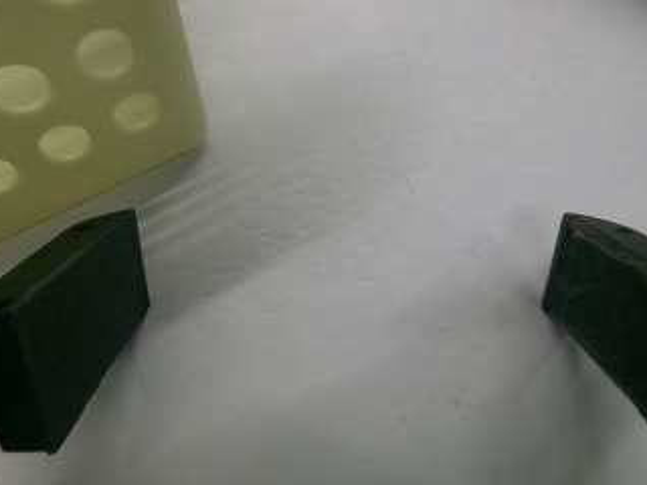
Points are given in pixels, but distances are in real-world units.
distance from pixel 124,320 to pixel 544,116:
0.118 m
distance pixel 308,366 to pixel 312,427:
0.012 m
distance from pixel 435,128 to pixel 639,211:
0.055 m
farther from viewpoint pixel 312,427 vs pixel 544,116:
Pixel 544,116
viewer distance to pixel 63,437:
0.065 m
